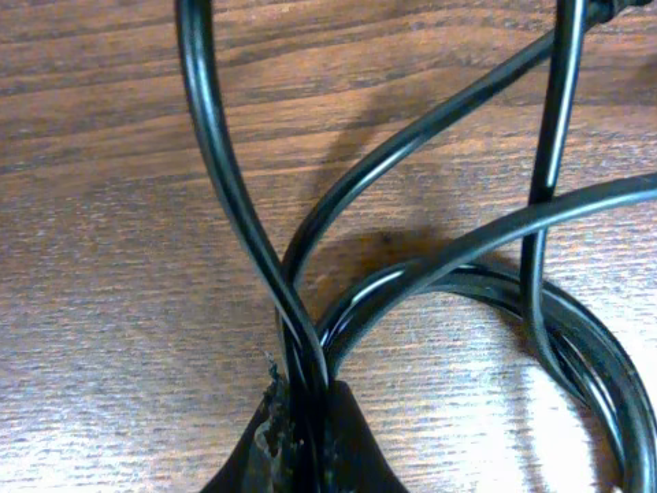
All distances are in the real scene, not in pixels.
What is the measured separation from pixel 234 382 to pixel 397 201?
0.178 ft

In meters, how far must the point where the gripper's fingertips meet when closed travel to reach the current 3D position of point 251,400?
0.02

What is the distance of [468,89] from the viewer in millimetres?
90

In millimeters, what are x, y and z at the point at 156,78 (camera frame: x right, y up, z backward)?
(-36, 35, -91)

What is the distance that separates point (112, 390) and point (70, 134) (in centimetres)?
5.8

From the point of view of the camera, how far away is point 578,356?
0.10 m

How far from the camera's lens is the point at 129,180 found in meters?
0.09

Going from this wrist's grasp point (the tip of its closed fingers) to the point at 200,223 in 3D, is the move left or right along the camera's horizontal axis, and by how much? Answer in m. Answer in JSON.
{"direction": "left", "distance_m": 0.024}

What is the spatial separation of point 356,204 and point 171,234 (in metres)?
0.04

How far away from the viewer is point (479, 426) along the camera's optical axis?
0.10 metres

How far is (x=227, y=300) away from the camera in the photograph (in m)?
0.10

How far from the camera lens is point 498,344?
0.324 feet

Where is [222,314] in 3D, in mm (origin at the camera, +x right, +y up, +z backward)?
(-24, -15, -98)

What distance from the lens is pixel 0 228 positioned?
9.5 centimetres

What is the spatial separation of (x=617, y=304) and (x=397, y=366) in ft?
0.16

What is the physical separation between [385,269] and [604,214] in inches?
1.92

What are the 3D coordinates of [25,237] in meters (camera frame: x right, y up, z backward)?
(-0.066, 0.002, -0.095)

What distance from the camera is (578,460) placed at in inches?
4.03

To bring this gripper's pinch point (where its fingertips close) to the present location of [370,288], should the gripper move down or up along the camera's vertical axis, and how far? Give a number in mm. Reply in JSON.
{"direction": "up", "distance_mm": 25}

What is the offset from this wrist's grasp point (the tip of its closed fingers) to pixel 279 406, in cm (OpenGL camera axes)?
(-0.6, 0.5, 1.6)

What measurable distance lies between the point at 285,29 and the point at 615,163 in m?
0.07

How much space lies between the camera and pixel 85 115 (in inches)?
3.61
